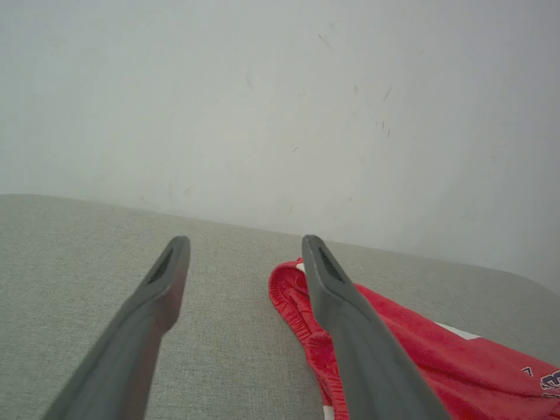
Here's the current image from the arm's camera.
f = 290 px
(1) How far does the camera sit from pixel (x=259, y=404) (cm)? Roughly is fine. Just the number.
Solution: 21
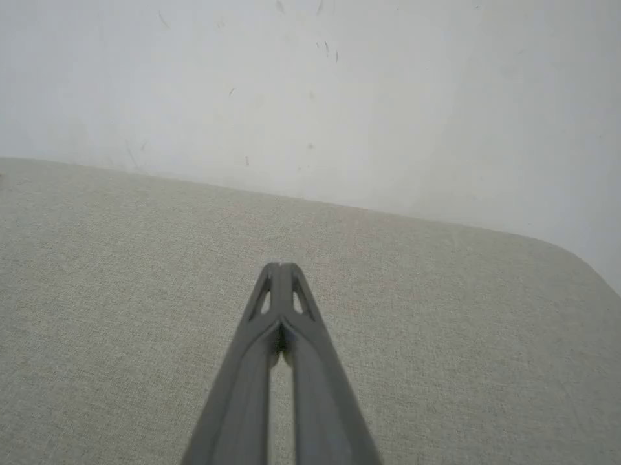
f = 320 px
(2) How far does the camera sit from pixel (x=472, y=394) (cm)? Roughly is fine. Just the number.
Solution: 24
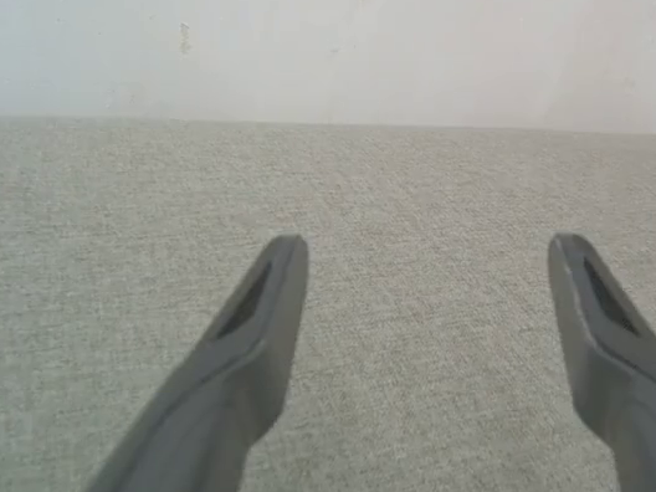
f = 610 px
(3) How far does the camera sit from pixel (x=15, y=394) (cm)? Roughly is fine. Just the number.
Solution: 16
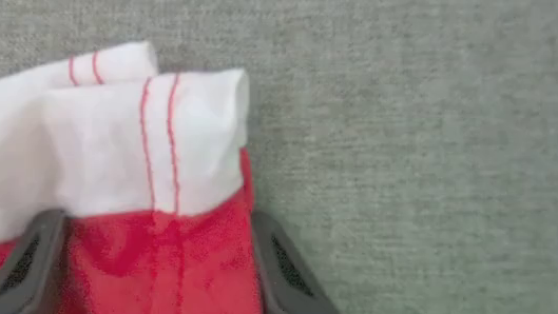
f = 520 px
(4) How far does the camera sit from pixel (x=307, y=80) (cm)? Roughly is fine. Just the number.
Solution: 11
